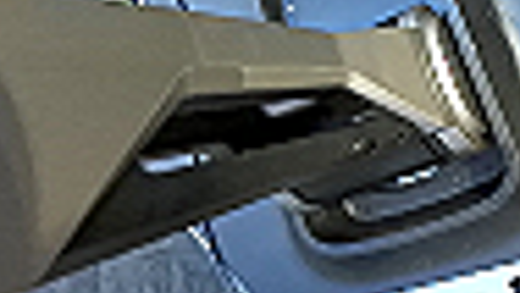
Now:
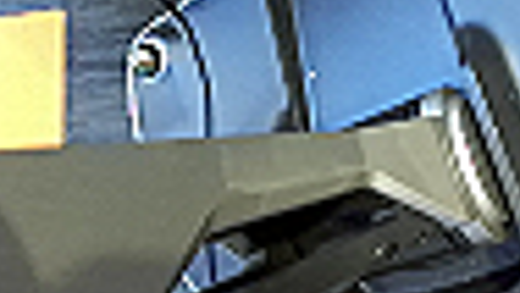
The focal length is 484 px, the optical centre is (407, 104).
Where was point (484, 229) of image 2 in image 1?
[461, 135]
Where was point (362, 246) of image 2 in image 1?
[340, 139]
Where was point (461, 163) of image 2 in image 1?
[439, 74]
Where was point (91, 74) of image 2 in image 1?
hidden
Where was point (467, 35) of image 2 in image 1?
out of view
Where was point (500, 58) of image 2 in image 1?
out of view
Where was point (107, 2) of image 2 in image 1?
out of view
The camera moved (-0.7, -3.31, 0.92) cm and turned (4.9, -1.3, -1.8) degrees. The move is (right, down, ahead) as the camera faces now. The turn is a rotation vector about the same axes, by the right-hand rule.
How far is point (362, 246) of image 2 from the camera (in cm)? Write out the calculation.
Same point in image 1: (340, 139)
Lens distortion: small
Without the rotation = (340, 139) rotated by (-4.9, 1.3, 1.8) degrees = (349, 179)
Disparity in y = 179 - 246 = -67 px
Pixels from centre = 179 - 104 = 75 px
Depth = (focal length * move down - pixels from centre * move ahead) / disparity = (484 * (-3.31) - 75 * 0.92) / (-67) = (-1602.04 - 69) / (-67) = -1671.04 / (-67) = 24.9 cm
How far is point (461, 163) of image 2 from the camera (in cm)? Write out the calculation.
Same point in image 1: (439, 74)
Lens distortion: small
Without the rotation = (439, 74) rotated by (-4.9, 1.3, 1.8) degrees = (450, 117)
Disparity in y = 117 - 163 = -46 px
Pixels from centre = 117 - 104 = 13 px
Depth = (focal length * move down - pixels from centre * move ahead) / disparity = (484 * (-3.31) - 13 * 0.92) / (-46) = (-1602.04 - 11.96) / (-46) = -1614 / (-46) = 35.1 cm
